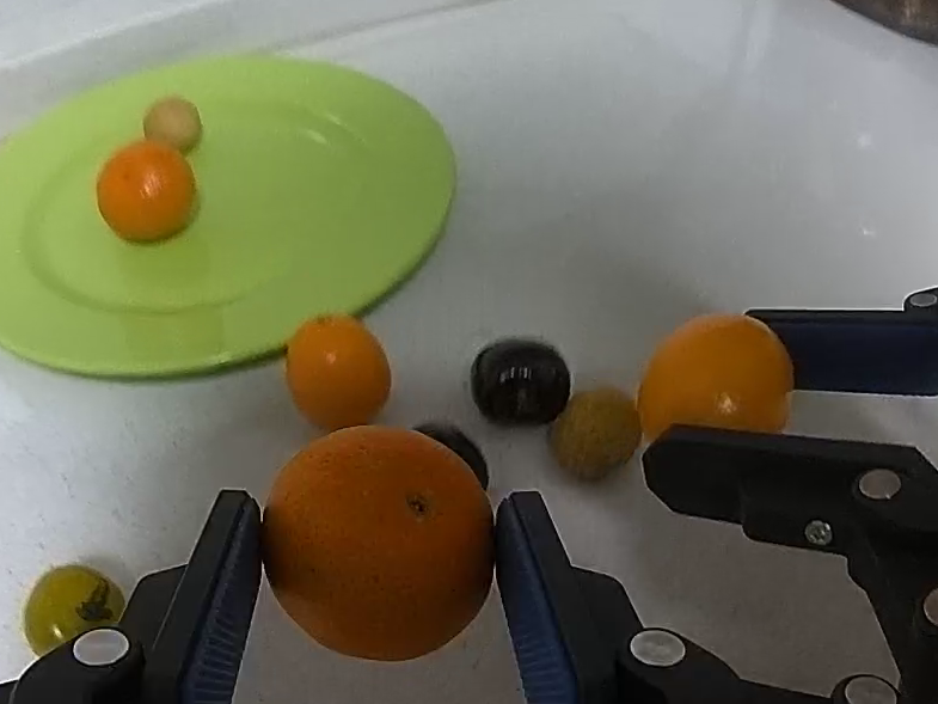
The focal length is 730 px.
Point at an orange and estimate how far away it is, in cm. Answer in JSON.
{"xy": [375, 534], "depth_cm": 10.7}
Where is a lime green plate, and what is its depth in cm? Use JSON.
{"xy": [323, 172], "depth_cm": 31.2}
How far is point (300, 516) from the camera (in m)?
0.111
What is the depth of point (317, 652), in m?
0.175
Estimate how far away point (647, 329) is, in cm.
25.3
